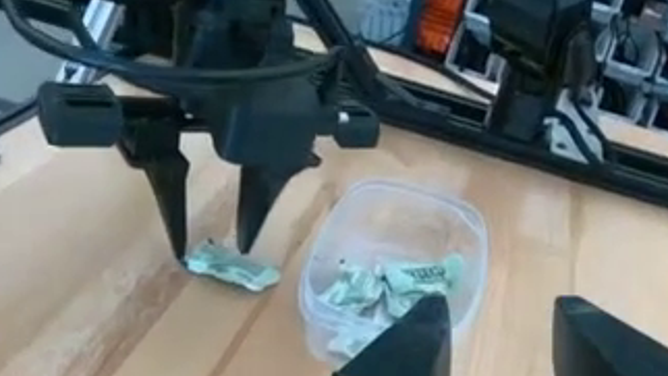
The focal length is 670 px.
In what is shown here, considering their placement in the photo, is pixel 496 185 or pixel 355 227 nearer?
pixel 355 227

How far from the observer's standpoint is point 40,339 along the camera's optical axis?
1.175 feet

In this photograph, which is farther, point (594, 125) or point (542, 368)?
point (594, 125)

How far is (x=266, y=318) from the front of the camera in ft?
1.284

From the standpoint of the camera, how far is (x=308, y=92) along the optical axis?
0.341 m

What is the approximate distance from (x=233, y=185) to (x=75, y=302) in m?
0.151

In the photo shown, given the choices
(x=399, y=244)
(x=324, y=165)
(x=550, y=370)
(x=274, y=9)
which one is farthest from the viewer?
(x=324, y=165)

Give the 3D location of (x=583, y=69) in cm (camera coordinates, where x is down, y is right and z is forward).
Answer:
(-10.3, 21.7, 56.0)

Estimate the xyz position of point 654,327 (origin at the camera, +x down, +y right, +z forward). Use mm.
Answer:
(96, 221, 433)

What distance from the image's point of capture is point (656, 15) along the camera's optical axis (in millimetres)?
1949

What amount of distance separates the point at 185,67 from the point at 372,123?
12.3 cm

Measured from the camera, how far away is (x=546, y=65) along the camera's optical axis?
0.552m

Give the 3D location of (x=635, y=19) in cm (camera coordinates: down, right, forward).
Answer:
(-52.9, 94.5, 199.9)

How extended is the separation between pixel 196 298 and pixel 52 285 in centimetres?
7.6

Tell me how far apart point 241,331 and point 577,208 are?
317 millimetres

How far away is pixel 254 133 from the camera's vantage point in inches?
13.18

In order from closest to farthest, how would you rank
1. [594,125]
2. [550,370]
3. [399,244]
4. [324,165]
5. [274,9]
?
1. [274,9]
2. [550,370]
3. [399,244]
4. [324,165]
5. [594,125]

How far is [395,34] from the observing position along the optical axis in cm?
272.7

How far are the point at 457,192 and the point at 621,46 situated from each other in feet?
5.827

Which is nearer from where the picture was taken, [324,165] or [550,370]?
[550,370]

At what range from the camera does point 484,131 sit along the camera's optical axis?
61.0cm

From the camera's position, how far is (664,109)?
2.054 metres

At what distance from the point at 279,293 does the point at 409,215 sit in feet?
0.403
